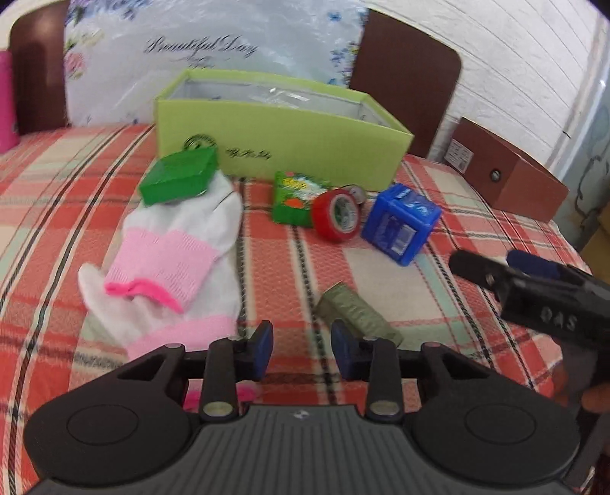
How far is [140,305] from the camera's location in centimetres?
16.1

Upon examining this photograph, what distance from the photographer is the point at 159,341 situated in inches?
5.86

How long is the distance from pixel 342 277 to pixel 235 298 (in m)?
0.09

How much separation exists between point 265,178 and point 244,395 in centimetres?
23.0

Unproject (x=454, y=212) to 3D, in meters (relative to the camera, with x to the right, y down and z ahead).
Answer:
(0.225, -0.066, 0.369)

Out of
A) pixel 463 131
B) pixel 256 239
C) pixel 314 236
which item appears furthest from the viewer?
pixel 463 131

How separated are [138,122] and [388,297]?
456 millimetres

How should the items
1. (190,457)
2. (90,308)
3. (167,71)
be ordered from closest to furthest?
(190,457)
(90,308)
(167,71)

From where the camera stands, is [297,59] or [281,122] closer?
[281,122]

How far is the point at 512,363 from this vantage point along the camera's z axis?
0.20 m

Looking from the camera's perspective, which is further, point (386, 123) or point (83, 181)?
point (386, 123)

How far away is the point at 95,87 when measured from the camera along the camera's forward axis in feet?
1.00

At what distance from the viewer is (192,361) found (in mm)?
91

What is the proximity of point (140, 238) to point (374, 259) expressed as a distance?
0.20 metres

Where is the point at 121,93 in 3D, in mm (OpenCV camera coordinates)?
(-288, -265, 331)

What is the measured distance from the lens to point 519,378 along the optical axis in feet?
0.62

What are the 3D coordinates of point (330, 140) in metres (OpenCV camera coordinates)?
(0.031, -0.123, 0.278)

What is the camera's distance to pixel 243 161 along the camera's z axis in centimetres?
28.3

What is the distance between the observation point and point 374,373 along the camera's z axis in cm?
7.6

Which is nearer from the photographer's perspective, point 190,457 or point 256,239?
point 190,457

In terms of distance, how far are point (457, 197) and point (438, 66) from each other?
9.67 inches

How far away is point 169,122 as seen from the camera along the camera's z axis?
0.757ft

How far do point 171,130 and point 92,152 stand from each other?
0.495 feet
